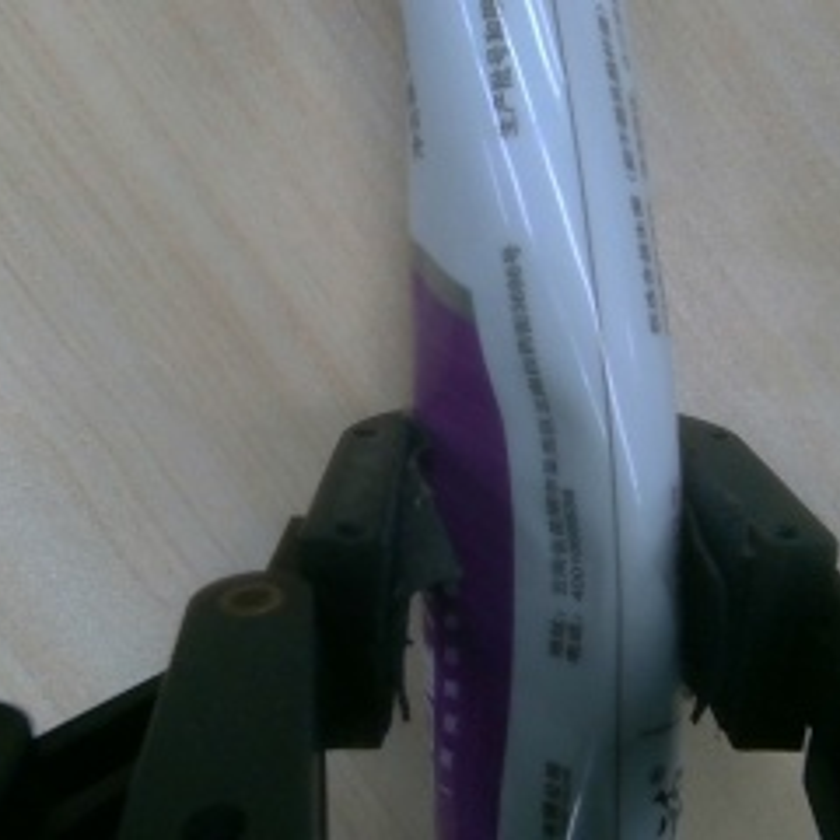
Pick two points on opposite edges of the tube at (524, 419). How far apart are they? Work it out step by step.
Physical size ~ 2.7 cm
Edge pixels: (418, 422), (673, 417)
Size in pixels = sqrt((673 - 418)**2 + (422 - 417)**2) = 255 px
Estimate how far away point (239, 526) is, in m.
0.117
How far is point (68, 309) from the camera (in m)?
0.114
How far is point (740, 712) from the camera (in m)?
0.070
